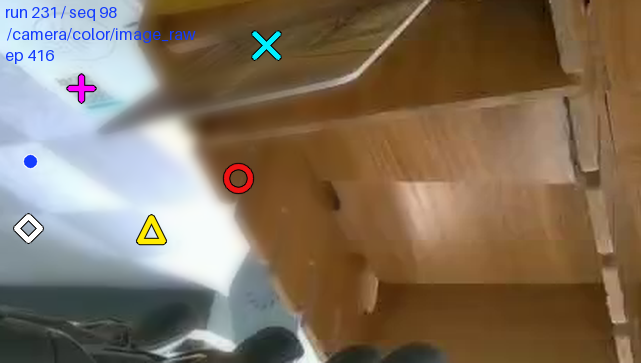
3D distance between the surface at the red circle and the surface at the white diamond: 335 cm
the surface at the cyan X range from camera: 14 cm
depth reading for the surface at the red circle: 21 cm
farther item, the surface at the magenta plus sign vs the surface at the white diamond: the surface at the white diamond
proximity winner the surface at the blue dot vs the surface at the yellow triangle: the surface at the blue dot
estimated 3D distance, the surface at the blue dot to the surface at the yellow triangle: 65 cm
